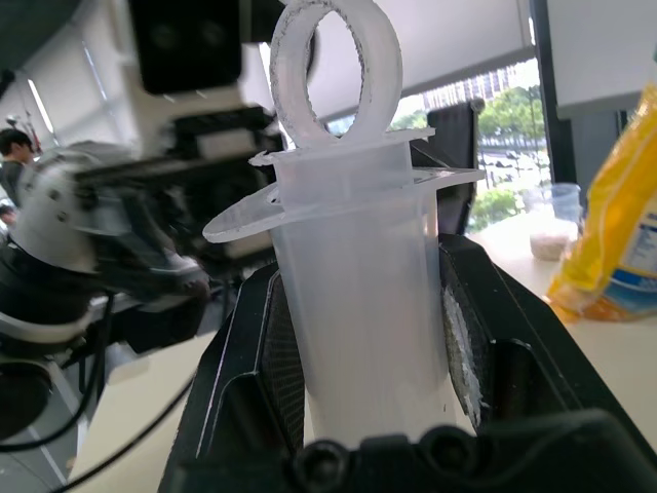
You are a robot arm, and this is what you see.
(1) Please tell me the depth of the point at x=541, y=233 as seen from the camera.
Solution: 570 mm
(2) Pick the farther one: the point at x=227, y=160 or the point at x=366, y=192.
Solution: the point at x=227, y=160
(3) Tell me the distance between the camera and the point at x=334, y=404.
Solution: 86 mm
(4) At what distance from the camera does the point at x=298, y=247 appear?
Solution: 76 mm
(5) Need the closer of the point at x=298, y=327 and the point at x=265, y=400 to the camera.
Solution: the point at x=265, y=400
